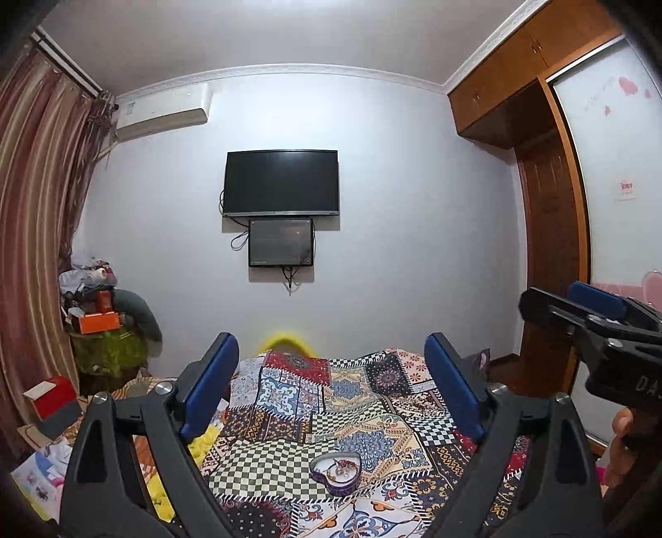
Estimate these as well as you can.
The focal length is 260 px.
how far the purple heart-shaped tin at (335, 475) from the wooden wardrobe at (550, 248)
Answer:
~218.5 cm
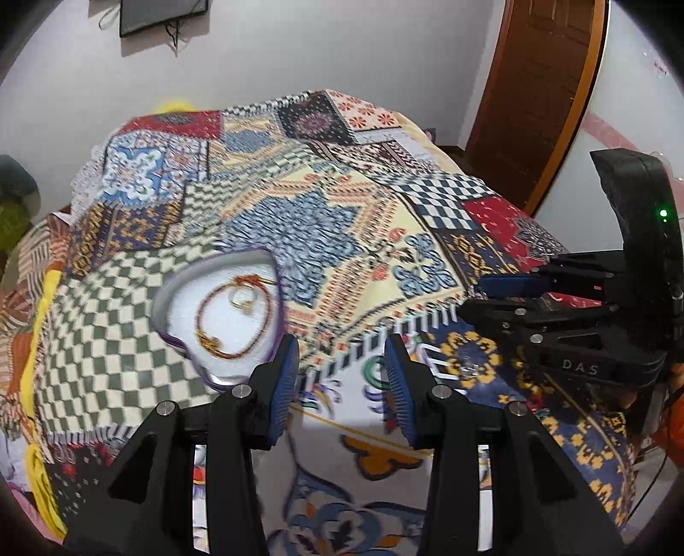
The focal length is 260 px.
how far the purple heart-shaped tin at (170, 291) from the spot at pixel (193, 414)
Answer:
~12.7 cm
